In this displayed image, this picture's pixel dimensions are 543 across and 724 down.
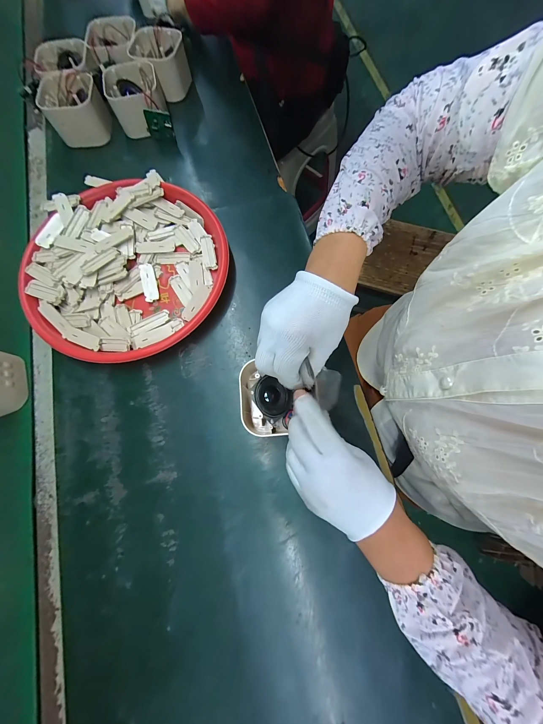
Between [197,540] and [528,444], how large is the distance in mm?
332

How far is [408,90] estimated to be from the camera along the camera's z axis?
0.250 m

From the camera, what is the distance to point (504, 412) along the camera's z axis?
0.576 feet

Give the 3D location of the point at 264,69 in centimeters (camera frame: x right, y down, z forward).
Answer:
(-1.7, -68.5, 57.6)

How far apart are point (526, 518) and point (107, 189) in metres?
0.622

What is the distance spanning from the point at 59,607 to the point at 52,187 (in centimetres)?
62.2

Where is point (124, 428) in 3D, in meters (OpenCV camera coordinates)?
(-0.196, 0.088, 0.327)

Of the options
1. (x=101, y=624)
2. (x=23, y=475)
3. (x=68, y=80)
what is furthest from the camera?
(x=68, y=80)

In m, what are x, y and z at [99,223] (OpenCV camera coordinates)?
(-0.265, -0.213, 0.377)

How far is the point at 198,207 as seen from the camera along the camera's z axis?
0.382 meters

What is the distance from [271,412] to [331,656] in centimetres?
26.7

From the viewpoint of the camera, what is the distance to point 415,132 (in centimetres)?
24.6

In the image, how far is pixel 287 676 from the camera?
0.858ft

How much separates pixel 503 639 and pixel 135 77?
34.34 inches

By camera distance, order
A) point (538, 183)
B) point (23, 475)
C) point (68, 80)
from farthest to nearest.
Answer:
1. point (68, 80)
2. point (23, 475)
3. point (538, 183)

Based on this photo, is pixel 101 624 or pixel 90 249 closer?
pixel 101 624

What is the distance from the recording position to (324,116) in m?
0.770

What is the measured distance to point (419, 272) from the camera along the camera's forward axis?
0.628 metres

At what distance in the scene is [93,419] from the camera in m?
0.329

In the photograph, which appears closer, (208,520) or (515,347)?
(515,347)

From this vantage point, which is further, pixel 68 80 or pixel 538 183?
pixel 68 80

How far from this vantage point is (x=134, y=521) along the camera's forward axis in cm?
29.9

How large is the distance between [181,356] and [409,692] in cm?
45.4
